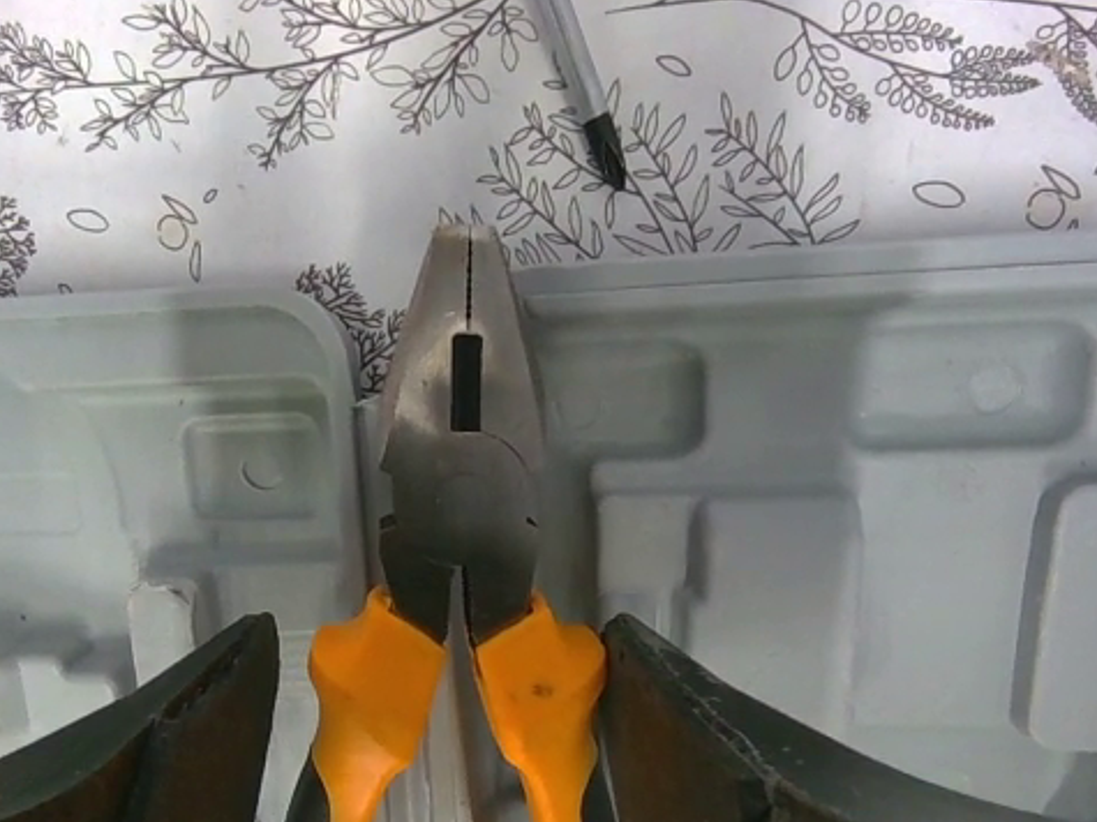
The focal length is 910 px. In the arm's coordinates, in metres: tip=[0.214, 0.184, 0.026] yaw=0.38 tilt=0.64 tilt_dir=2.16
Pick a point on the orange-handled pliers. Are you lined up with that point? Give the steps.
Orange-handled pliers: at (543, 682)
Spot straight below the gripper: (436, 638)
Gap right in the image ≈ 0.019 m
Gap up in the image ≈ 0.001 m
Image right, in the arm's axes = (cos(yaw), sin(yaw)) = (cos(0.38), sin(0.38)) = (0.929, 0.371)
Image up, in the arm's axes = (-sin(yaw), cos(yaw)) = (-0.371, 0.929)
Move = gap right × image right + gap up × image up = 0.019 × (0.929, 0.371) + 0.001 × (-0.371, 0.929) = (0.017, 0.008) m
Target = tip + move = (0.214, 0.184) + (0.017, 0.008) = (0.231, 0.192) m
Length of the move = √(0.017² + 0.008²) = 0.019 m
Lined up (within 0.02 m)? 0.019 < 0.02, so yes
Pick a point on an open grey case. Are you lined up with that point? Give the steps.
Open grey case: at (40, 516)
Spot straight below the gripper: (436, 638)
Gap right in the image ≈ -0.081 m
Gap up in the image ≈ 0.014 m
Image right, in the arm's axes = (cos(yaw), sin(yaw)) = (cos(0.38), sin(0.38)) = (0.929, 0.371)
Image up, in the arm's axes = (-sin(yaw), cos(yaw)) = (-0.371, 0.929)
Move = gap right × image right + gap up × image up = -0.081 × (0.929, 0.371) + 0.014 × (-0.371, 0.929) = (-0.080, -0.017) m
Target = tip + move = (0.214, 0.184) + (-0.080, -0.017) = (0.134, 0.167) m
Length of the move = √((-0.080)² + (-0.017)²) = 0.082 m
Lined up (within 0.02 m)? 0.082 ≥ 0.02, so no
